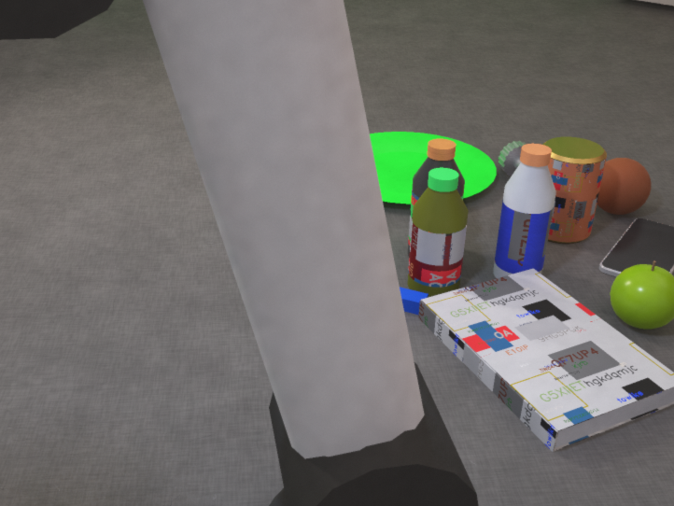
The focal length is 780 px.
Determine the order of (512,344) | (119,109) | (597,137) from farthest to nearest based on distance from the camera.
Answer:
(119,109)
(597,137)
(512,344)

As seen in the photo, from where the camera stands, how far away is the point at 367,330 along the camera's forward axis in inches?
15.28

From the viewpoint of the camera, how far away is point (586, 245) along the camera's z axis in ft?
3.067

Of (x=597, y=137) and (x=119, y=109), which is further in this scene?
(x=119, y=109)

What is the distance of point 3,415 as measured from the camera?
66.5 centimetres

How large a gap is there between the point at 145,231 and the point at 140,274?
100 mm

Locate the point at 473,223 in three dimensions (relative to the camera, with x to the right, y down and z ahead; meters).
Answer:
(0.171, -0.037, 0.980)

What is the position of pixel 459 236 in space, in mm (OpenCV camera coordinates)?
(126, -17, 802)

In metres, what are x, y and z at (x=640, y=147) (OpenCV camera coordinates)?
(0.462, -0.160, 1.198)

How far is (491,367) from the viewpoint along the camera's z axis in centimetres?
69.8

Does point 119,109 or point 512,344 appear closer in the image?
point 512,344

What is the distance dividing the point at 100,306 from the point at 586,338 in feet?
1.598

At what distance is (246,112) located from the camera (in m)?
0.319

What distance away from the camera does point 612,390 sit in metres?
0.673

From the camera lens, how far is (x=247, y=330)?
77.7 cm

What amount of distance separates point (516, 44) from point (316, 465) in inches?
56.33

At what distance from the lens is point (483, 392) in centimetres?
70.3

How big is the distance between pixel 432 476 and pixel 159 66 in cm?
126.6

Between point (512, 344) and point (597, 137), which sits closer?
point (512, 344)

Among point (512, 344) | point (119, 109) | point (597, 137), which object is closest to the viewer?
point (512, 344)

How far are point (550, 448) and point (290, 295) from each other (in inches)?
14.34

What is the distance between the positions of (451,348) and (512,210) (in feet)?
0.550

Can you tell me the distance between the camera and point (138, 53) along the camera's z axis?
1595 mm
